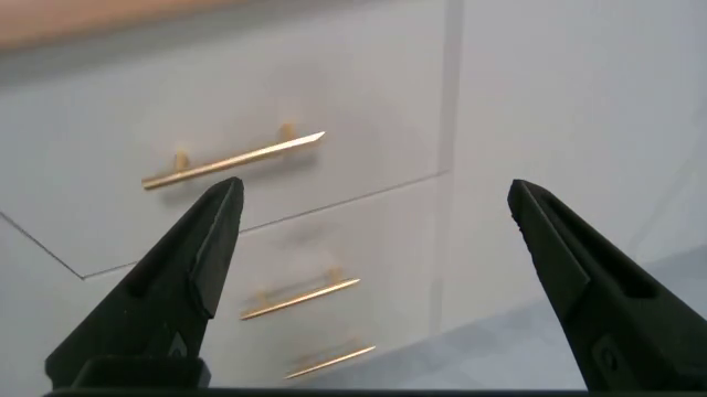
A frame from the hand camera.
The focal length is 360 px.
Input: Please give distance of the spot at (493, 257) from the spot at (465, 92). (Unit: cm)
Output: Roughly 31.4 cm.
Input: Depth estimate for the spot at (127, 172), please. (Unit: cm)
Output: 29.9 cm or so.
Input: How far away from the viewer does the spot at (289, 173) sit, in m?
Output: 0.349 m or so.
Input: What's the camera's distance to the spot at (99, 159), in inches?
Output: The spot at (99, 159) sits about 11.2 in away.
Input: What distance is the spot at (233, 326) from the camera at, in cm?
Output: 48.0 cm from the camera.
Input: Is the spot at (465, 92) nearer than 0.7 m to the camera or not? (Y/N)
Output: Y
